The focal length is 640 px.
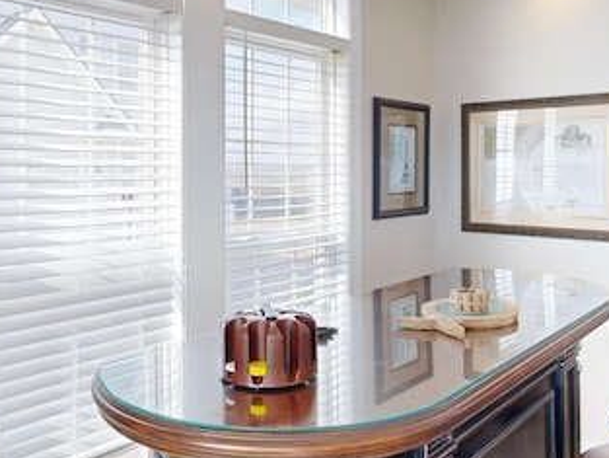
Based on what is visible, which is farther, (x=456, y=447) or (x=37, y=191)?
(x=37, y=191)

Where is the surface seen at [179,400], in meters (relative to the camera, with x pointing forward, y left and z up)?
(1.32, 0.24, -0.33)

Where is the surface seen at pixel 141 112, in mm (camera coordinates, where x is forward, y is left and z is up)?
(2334, 585, 426)

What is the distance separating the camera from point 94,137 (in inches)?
85.9

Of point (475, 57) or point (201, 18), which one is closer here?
point (201, 18)

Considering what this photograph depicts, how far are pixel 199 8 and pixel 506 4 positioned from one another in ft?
6.09

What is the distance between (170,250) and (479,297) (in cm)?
117

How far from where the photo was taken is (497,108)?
3484mm

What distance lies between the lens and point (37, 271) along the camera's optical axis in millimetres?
2078

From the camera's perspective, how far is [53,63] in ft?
6.85

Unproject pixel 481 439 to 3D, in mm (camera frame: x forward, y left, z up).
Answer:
(1567, -430, -502)

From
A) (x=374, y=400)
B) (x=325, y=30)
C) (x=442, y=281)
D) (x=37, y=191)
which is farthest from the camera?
(x=325, y=30)

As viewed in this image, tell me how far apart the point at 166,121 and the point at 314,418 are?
1.49 m

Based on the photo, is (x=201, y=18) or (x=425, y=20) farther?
(x=425, y=20)

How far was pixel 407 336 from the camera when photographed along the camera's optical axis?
5.81ft

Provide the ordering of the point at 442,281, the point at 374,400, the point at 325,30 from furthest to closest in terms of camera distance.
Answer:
the point at 325,30 → the point at 442,281 → the point at 374,400

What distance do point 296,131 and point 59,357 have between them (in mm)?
1390

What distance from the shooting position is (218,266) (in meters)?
2.59

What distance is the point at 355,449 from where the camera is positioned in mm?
1170

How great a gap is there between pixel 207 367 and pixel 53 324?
809 millimetres

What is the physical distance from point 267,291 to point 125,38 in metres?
1.22

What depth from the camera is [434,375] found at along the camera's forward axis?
145 centimetres

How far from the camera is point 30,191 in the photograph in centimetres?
206
